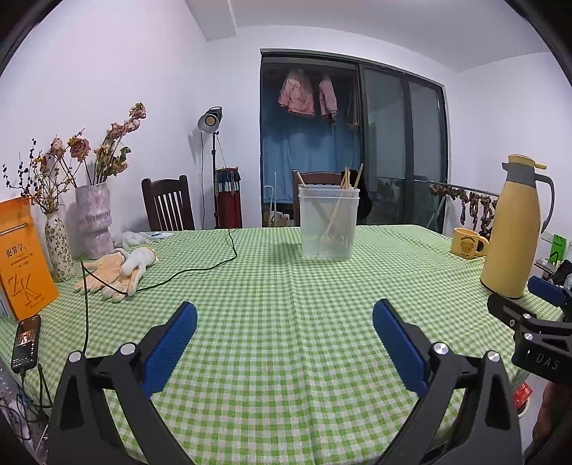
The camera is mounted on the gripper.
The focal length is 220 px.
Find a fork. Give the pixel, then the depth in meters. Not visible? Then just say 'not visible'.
not visible
Where in the image can you see the translucent tub? Not visible? Then just say 'not visible'.
(x=328, y=223)
